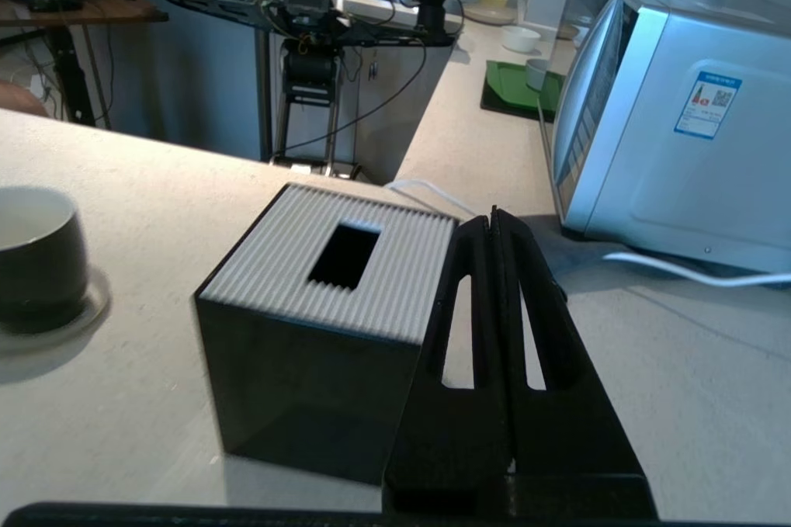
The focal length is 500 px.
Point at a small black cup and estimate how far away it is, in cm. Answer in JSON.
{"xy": [17, 255], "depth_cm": 34.4}
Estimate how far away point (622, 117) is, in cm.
52.6
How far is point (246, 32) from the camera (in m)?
1.577
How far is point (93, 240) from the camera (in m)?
0.493
